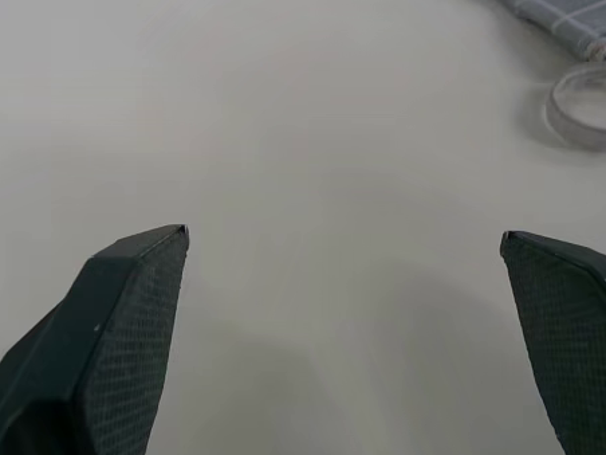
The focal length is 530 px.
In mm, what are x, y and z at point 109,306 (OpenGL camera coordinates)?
(-24, -10, -66)

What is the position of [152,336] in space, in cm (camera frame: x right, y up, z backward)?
(-2.3, -1.6, -7.9)

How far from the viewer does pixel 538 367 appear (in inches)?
3.47

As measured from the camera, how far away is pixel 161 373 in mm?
85

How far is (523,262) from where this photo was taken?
0.094 meters

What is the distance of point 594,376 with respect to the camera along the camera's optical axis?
70mm

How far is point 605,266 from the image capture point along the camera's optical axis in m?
0.072

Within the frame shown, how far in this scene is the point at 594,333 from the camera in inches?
2.75

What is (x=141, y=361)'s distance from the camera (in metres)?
0.074

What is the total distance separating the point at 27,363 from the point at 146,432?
0.024 m

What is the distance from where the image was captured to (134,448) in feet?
0.234

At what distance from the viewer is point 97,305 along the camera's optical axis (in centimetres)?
6.6

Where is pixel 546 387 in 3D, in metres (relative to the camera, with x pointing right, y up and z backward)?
(0.039, -0.026, -0.085)
